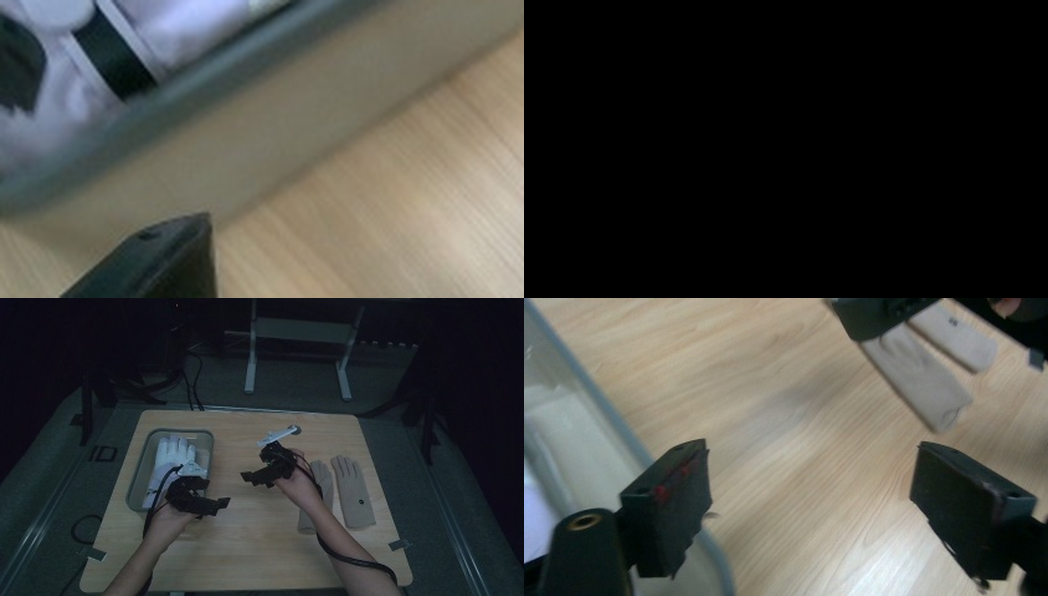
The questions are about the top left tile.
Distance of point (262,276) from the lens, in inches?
10.1 in.

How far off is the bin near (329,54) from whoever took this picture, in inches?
9.1 in.

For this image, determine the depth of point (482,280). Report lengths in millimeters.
228 mm.

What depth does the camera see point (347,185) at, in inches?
10.6 in.

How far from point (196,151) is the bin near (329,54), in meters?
0.059 m.

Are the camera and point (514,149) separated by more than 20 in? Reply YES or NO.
NO.

